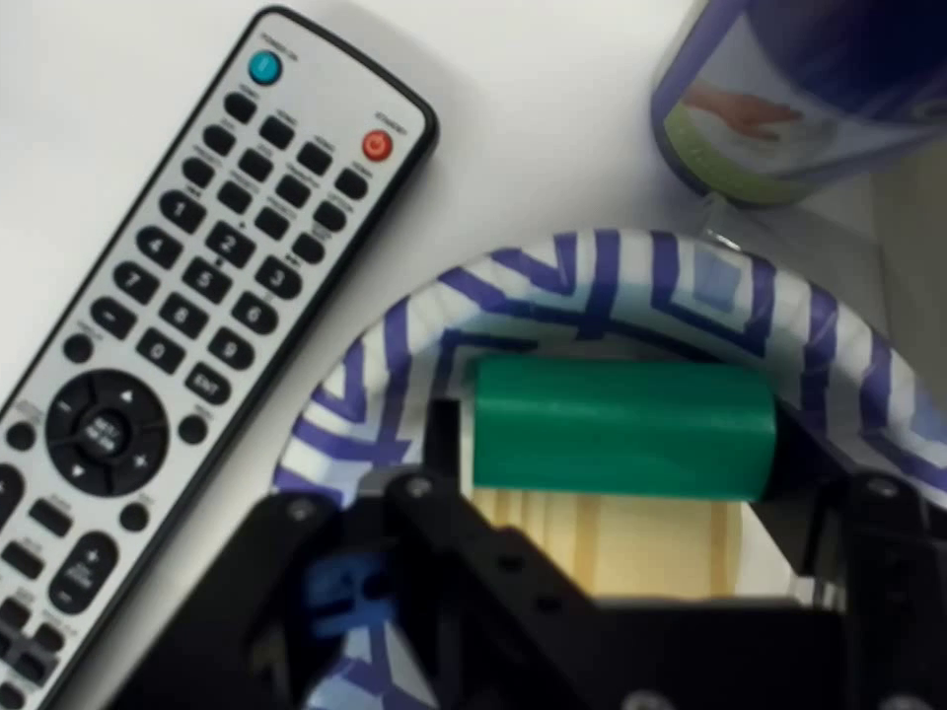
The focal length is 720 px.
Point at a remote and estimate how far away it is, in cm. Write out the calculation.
Location: (152, 325)
Edges: (45, 340), (217, 452)
Size in the image = sqrt((217 - 45)**2 + (452 - 340)**2) = 205 px
Physical size ~ 4.8 cm
Depth = focal length * physical size / size in the image = 720 * 4.8 / 205 = 16.9 cm
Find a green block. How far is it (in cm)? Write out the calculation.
Location: (621, 425)
Edges: (615, 495), (621, 361)
Size in the image = sqrt((621 - 615)**2 + (495 - 361)**2) = 134 px
Physical size ~ 2.8 cm
Depth = focal length * physical size / size in the image = 720 * 2.8 / 134 = 15.0 cm
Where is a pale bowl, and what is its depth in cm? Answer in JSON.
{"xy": [815, 325], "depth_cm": 14.3}
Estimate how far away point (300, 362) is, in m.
0.186
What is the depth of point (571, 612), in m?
0.085
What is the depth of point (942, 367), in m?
0.160
